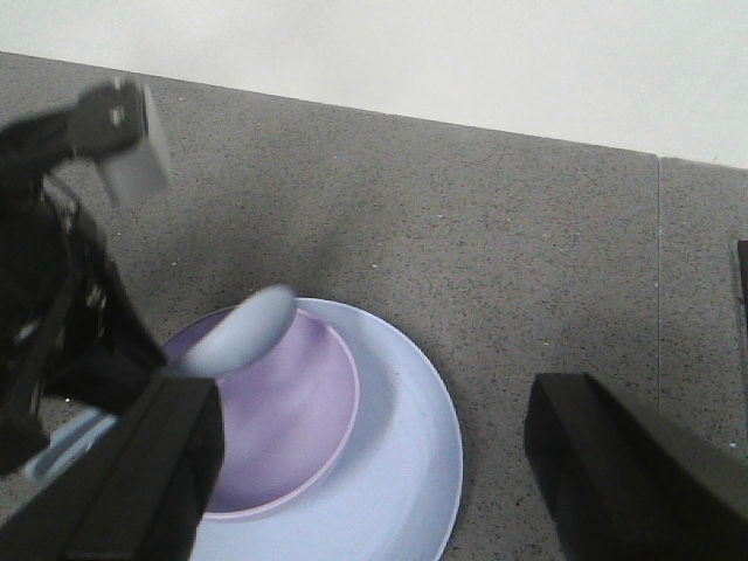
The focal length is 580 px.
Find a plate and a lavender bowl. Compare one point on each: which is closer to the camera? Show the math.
Plate: pixel (388, 501), depth ≈ 34.3 cm
Lavender bowl: pixel (292, 402), depth ≈ 37.8 cm
Comparison: 34.3 < 37.8
Closer: plate
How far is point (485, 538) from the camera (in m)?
0.335
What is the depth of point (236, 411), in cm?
37.4
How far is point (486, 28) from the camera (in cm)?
52.9
